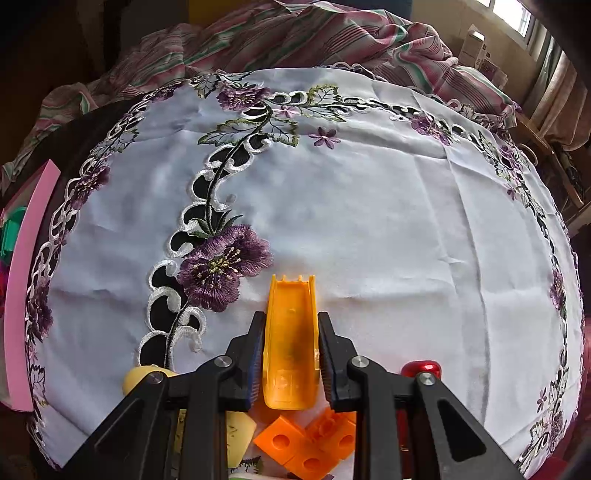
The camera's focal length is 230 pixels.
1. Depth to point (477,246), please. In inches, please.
5.9 inches.
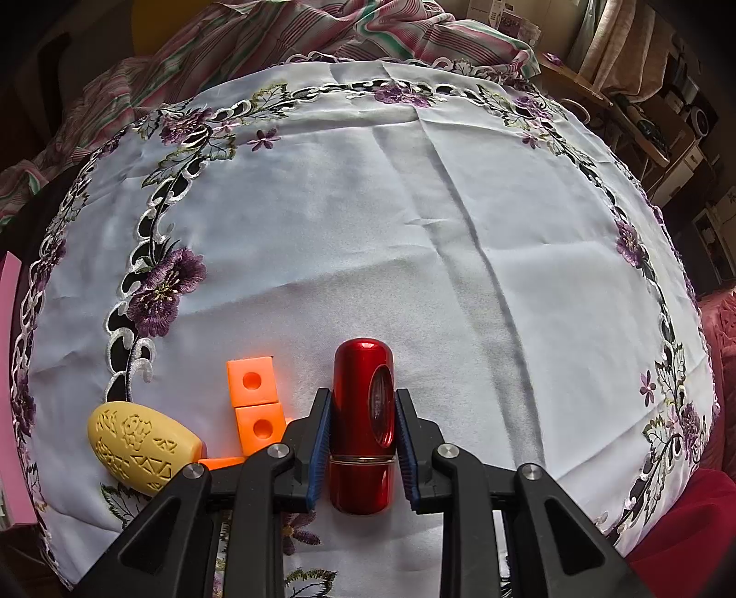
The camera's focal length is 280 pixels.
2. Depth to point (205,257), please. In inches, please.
6.0 inches.
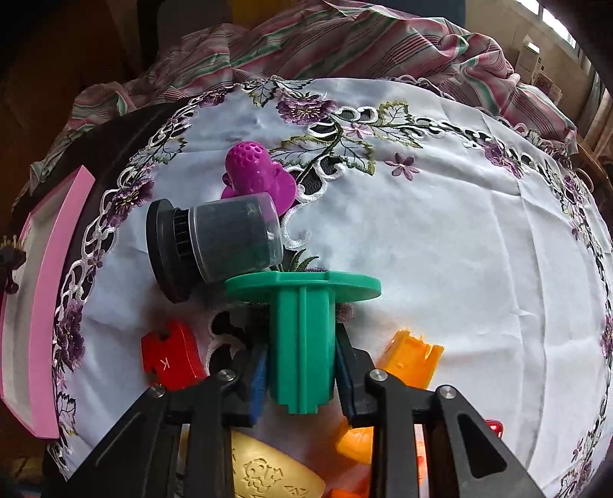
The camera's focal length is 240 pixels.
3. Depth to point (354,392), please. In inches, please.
2.8 inches.
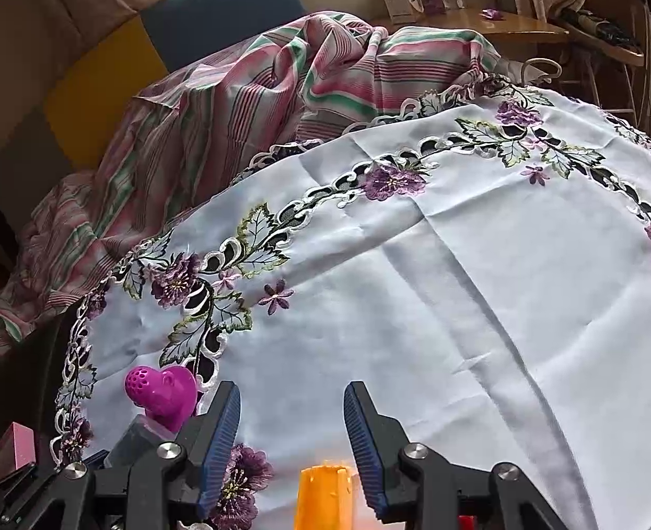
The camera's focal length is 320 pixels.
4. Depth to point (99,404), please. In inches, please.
9.1 inches.
